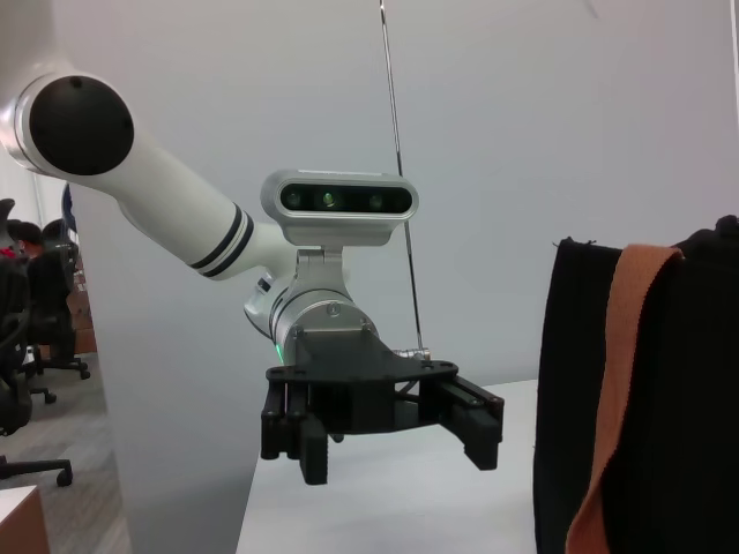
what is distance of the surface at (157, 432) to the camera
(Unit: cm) 84.4
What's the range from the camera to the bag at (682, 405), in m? 0.283
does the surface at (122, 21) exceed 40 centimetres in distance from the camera Yep
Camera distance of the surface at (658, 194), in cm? 82.9
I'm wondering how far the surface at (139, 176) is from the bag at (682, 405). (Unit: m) 0.359
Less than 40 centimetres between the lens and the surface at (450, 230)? Nope
